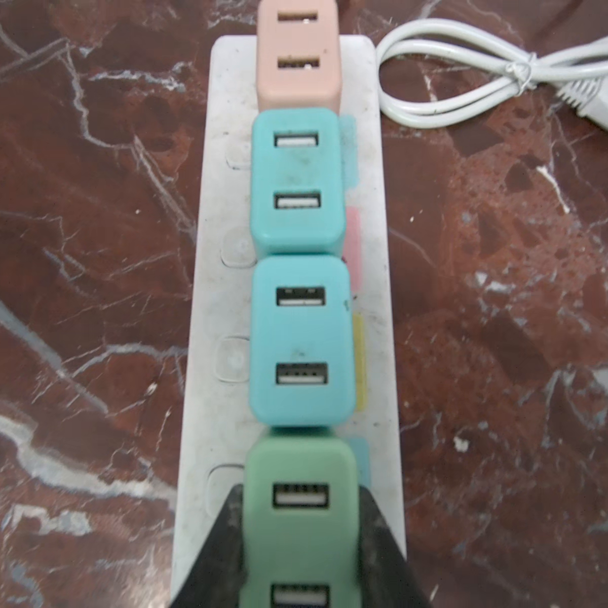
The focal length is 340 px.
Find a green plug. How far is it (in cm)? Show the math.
Location: (301, 531)
Edge pixels: (241, 519), (359, 519)
Span in pixels = 359 − 241 = 118 px
True span ≈ 2.6 cm
Depth = focal length × true span / span in pixels = 340 × 2.6 / 118 = 7.5 cm
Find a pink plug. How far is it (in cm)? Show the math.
Location: (298, 52)
Edge pixels: (256, 56), (340, 56)
Span in pixels = 340 − 256 = 84 px
True span ≈ 2.5 cm
Depth = focal length × true span / span in pixels = 340 × 2.5 / 84 = 10.1 cm
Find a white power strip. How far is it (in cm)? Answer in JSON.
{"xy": [208, 315], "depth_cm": 13.1}
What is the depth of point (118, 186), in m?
0.180
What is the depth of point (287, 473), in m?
0.076
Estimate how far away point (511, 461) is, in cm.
14.8
